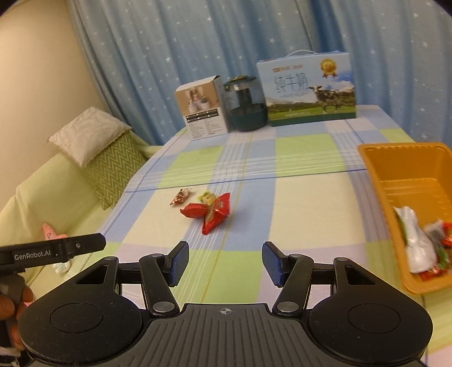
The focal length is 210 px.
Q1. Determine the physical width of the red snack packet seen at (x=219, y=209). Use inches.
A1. 1.3

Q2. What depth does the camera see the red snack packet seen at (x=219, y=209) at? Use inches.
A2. 13.2

